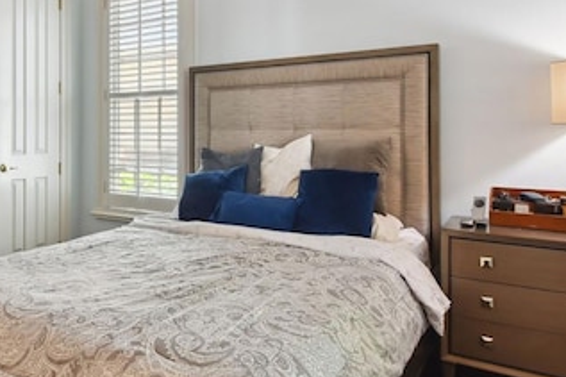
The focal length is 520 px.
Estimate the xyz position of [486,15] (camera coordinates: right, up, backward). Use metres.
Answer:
(1.04, 0.92, -2.92)

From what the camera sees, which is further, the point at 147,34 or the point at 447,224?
the point at 147,34

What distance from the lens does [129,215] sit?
391 cm

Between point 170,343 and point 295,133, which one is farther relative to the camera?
point 295,133

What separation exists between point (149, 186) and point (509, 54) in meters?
2.46

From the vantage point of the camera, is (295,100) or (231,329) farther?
(295,100)

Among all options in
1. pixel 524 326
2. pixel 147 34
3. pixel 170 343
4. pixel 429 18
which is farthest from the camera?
pixel 147 34

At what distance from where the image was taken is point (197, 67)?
359 centimetres

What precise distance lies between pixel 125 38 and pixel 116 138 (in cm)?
80

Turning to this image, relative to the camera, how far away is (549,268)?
2460 millimetres

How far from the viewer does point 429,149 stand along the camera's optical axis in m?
3.01

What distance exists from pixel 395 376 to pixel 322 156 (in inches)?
57.0

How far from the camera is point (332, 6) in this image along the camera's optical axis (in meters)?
3.24

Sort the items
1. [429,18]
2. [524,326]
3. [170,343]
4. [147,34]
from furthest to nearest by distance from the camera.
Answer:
[147,34]
[429,18]
[524,326]
[170,343]

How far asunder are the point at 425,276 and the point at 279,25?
1.81 metres

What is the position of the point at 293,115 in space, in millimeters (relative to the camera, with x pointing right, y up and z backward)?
(48, 460, -3256)

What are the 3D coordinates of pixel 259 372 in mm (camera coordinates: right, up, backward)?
(-61, -405, -1204)

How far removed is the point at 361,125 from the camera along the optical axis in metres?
3.10

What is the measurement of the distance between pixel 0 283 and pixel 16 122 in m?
2.27

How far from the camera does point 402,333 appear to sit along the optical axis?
1976 millimetres

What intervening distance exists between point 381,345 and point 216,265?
661 millimetres

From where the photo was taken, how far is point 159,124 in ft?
12.4

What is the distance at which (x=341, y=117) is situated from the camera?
3.14m
